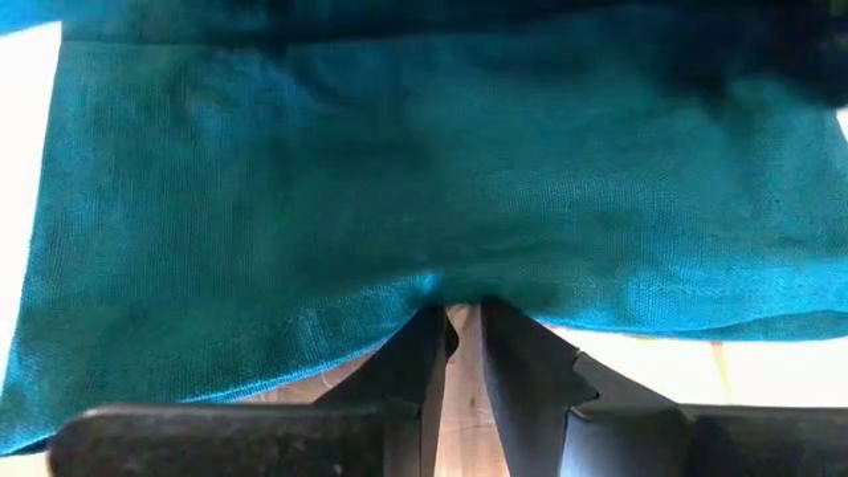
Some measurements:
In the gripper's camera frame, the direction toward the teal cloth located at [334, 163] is up.
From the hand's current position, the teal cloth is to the left.
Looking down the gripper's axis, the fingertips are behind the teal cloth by 19 millimeters.
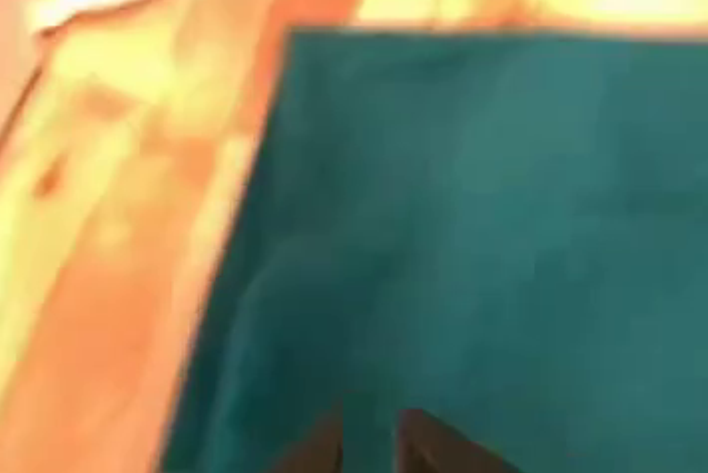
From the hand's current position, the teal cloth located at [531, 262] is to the right.
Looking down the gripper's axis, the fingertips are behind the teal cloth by 157 millimeters.
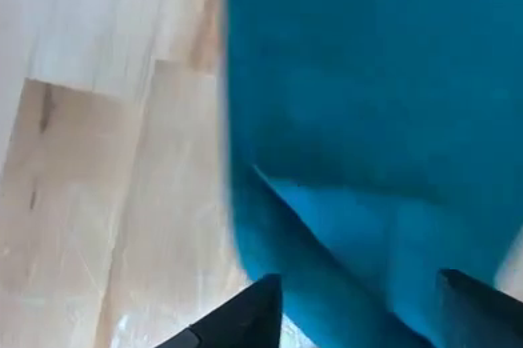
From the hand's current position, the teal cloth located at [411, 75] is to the right.
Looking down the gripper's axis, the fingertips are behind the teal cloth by 119 millimeters.
